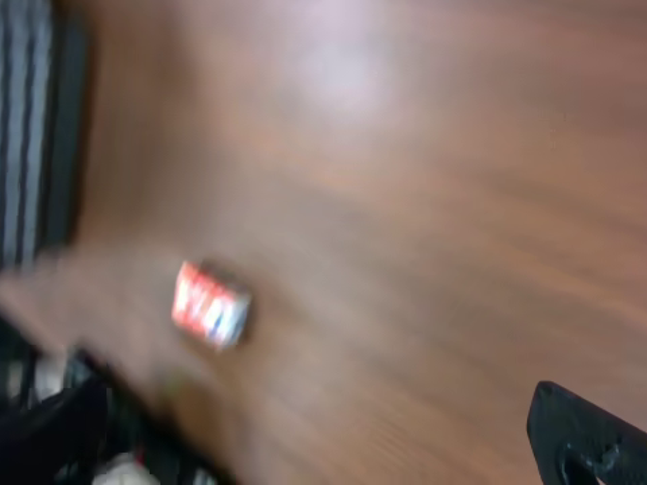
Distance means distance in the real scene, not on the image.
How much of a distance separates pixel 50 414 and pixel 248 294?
353 millimetres

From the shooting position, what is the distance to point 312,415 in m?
0.411

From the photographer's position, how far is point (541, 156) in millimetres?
276

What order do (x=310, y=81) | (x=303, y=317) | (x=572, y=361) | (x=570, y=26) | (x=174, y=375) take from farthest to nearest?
(x=174, y=375) → (x=303, y=317) → (x=310, y=81) → (x=572, y=361) → (x=570, y=26)

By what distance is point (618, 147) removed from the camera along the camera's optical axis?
255 millimetres

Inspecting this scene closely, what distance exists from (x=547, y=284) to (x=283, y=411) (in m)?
0.272

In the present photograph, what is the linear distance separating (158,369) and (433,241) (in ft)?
1.245

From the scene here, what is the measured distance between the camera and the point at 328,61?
0.340 meters

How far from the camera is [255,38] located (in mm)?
371

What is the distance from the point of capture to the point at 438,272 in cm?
32.4

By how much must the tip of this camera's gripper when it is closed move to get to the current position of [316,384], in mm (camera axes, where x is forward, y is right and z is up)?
(308, -6, -96)

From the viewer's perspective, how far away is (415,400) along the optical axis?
0.352 m

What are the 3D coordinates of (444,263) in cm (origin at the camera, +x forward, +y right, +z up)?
(32.1, 8.8, -1.5)

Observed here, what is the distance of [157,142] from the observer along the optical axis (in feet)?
1.497

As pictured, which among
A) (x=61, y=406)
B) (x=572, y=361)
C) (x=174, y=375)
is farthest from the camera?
(x=174, y=375)

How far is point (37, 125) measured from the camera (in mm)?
478

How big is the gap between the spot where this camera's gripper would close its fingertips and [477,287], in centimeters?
24.3

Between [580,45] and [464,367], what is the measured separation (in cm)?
22.5

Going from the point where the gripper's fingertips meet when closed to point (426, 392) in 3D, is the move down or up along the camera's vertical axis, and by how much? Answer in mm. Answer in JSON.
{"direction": "down", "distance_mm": 84}

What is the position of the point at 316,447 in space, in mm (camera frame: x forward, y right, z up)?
(416, -7, -196)

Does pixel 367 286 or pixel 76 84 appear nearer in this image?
pixel 367 286

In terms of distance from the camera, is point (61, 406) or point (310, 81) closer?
point (61, 406)

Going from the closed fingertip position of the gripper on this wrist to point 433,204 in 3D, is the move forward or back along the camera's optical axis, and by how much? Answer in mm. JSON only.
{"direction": "forward", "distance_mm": 222}

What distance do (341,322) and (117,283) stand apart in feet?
1.037

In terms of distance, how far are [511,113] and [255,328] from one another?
29.2cm

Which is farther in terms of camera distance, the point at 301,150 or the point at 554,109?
the point at 301,150

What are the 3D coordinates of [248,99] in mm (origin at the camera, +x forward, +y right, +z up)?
(386, -66, 127)
